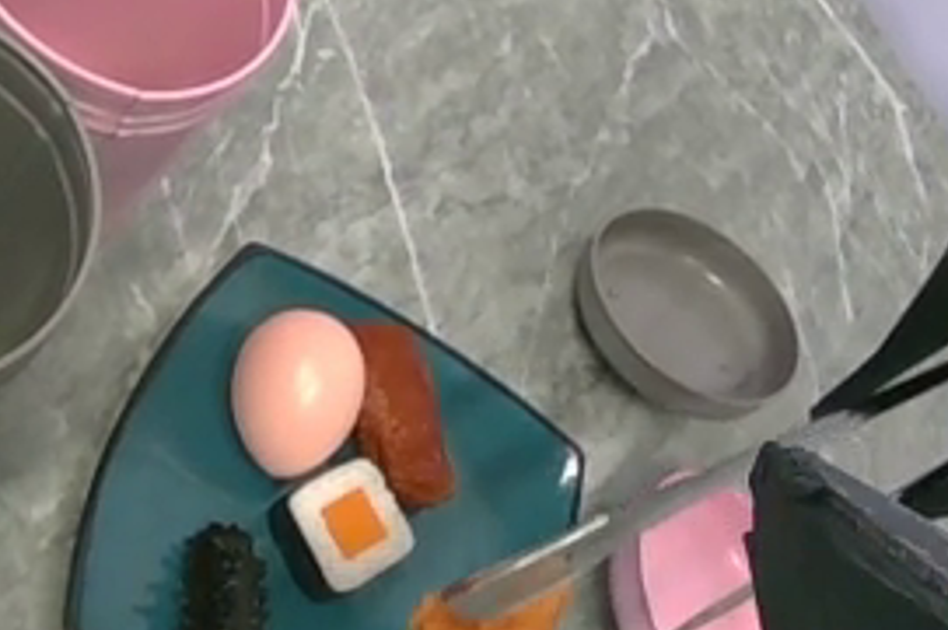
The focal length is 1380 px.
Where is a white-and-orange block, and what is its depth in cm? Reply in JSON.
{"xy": [351, 519], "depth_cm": 48.8}
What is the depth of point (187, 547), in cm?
47.1
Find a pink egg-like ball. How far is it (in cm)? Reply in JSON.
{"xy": [299, 390], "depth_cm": 48.0}
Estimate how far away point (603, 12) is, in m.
0.717
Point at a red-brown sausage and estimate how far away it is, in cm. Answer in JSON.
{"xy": [404, 411], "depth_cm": 51.8}
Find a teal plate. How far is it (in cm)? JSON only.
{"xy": [152, 491], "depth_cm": 47.0}
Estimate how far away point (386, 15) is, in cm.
63.2
